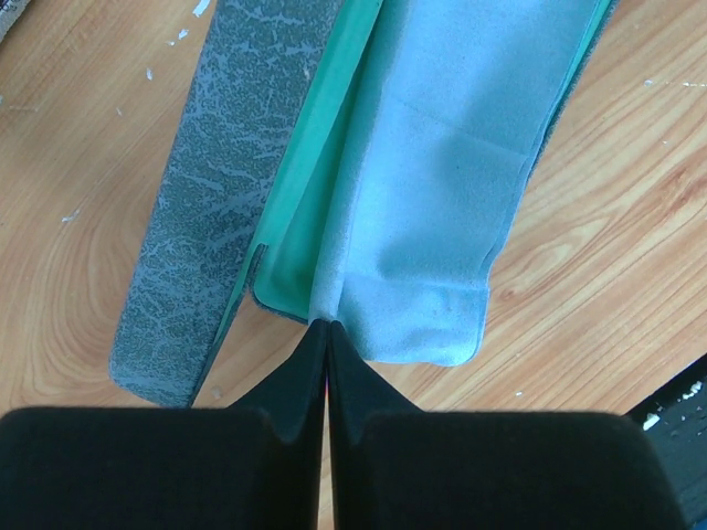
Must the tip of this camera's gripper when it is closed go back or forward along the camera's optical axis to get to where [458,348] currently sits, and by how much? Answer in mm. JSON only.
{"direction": "forward", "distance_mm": 19}

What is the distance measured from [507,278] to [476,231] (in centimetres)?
2.5

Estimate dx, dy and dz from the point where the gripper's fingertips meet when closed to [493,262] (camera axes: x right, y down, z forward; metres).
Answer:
(0.056, -0.021, 0.016)

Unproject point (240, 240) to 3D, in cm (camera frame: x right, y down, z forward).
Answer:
(-1.8, -0.4, 7.5)

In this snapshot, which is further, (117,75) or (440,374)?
(440,374)

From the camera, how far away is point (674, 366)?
0.622ft

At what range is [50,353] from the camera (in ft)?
0.54

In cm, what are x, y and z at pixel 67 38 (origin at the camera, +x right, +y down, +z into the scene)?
(-8.5, -6.7, 13.6)

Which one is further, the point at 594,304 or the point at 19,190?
the point at 594,304

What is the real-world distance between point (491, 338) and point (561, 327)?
0.087 ft

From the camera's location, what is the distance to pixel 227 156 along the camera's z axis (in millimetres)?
71

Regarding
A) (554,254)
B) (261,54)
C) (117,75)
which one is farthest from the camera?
(554,254)

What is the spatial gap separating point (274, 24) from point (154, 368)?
0.191 ft

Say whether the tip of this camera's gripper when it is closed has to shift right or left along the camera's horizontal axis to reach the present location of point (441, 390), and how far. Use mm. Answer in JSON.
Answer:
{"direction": "right", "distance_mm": 42}

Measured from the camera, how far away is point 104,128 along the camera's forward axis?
0.474 ft

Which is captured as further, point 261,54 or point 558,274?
point 558,274

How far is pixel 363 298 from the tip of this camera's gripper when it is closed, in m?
0.02

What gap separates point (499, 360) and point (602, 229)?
2.32 inches

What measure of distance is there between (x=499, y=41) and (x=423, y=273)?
0.07 m

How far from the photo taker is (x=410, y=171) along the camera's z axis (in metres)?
0.15

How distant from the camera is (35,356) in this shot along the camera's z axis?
16.3 centimetres

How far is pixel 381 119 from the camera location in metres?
0.15

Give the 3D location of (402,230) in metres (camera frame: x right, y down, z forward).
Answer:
(0.016, -0.011, 0.156)

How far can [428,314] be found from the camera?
0.16 m

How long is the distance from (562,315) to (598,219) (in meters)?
0.04

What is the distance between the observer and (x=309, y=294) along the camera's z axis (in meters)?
0.16

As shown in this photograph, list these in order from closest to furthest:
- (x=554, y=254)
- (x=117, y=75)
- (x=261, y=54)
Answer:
(x=261, y=54)
(x=117, y=75)
(x=554, y=254)
